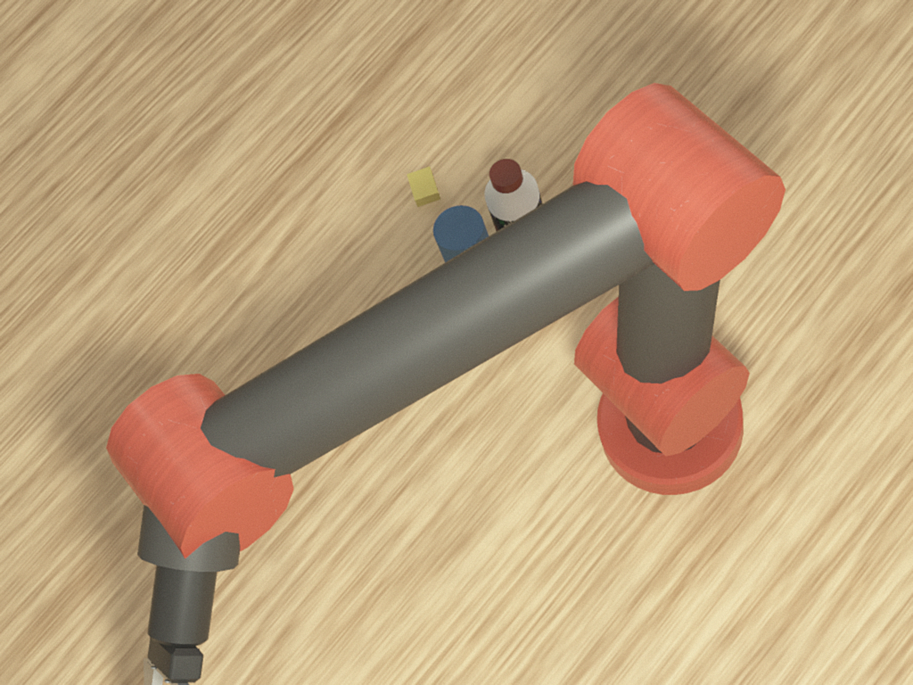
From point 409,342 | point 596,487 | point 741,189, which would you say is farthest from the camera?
point 596,487

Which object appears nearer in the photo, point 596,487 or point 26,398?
point 596,487

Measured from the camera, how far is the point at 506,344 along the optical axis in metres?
1.028

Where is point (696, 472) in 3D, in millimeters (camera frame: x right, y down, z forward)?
(208, 113, 1268)

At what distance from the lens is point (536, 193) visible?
137.1 cm

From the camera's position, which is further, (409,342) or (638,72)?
(638,72)

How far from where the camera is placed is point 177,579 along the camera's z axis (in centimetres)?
108.4

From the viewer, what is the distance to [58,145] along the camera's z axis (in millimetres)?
1613

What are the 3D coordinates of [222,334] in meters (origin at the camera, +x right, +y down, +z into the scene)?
(-0.235, -0.008, 1.465)

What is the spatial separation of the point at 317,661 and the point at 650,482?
335mm

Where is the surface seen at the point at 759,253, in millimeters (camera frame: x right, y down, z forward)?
(287, -84, 1385)

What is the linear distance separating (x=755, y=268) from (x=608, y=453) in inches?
9.44

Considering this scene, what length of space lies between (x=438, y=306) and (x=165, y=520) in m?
0.257

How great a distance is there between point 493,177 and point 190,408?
408 mm

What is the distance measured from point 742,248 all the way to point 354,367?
28.2 centimetres

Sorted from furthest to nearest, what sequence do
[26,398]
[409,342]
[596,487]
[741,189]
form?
[26,398] → [596,487] → [409,342] → [741,189]

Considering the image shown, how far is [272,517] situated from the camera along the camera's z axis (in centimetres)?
111.3

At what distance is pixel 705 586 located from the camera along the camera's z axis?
49.54 inches

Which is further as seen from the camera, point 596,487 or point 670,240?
point 596,487

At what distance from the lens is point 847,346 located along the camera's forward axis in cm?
132.7

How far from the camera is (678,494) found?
1.294 meters

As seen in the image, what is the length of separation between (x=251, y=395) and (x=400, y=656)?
343mm

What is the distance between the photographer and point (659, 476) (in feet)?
4.175
